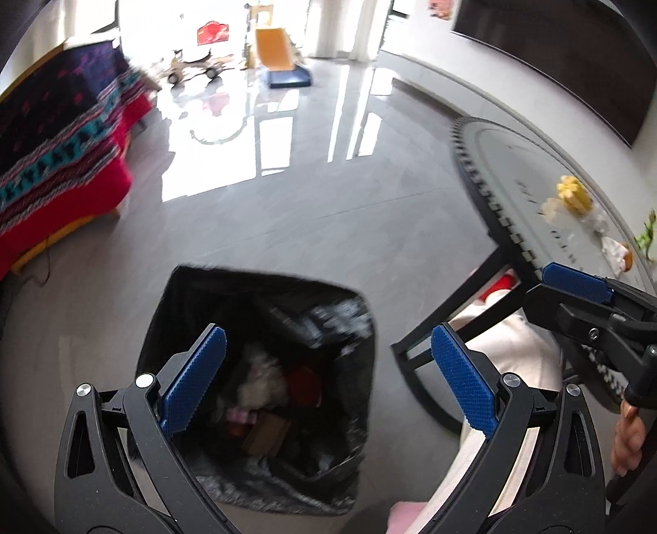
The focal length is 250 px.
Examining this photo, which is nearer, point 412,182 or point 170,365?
point 170,365

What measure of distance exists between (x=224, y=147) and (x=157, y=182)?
1.103 ft

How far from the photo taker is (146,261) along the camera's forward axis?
59.5 cm

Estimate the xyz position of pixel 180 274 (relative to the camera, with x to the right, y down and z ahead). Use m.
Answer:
(-0.244, 0.019, 0.363)

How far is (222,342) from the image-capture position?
0.328 feet

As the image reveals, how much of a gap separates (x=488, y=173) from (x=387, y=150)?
921 millimetres

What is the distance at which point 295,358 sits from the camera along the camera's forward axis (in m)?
0.459

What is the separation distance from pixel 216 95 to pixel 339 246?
160.4 centimetres

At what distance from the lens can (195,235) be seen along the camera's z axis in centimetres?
67.5

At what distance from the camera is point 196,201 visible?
2.484 ft

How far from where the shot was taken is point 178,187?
79.0 cm

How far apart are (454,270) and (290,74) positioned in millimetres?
1977

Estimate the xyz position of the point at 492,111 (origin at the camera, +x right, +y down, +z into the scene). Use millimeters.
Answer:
(1083, -1005, 1204)

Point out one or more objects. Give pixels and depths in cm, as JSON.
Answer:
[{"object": "grey floor", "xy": [312, 214], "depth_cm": 78.7}]

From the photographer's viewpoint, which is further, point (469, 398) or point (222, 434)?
point (222, 434)

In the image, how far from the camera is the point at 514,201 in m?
0.270

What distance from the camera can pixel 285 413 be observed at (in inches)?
16.54

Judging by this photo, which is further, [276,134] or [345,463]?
[276,134]
